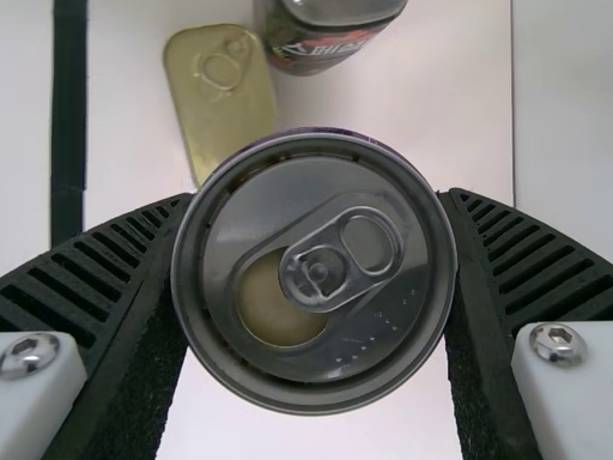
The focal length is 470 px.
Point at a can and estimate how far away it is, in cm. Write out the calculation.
Pixel: (314, 258)
Edges: (186, 335), (441, 208)
Span in the image = sqrt((441 - 186)**2 + (335 - 208)**2) = 285 px
True span ~ 5.5 cm
Depth = focal length * true span / span in the image = 470 * 5.5 / 285 = 9.1 cm
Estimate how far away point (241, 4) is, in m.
0.313
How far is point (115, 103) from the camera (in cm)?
29.0
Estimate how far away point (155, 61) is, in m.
0.298
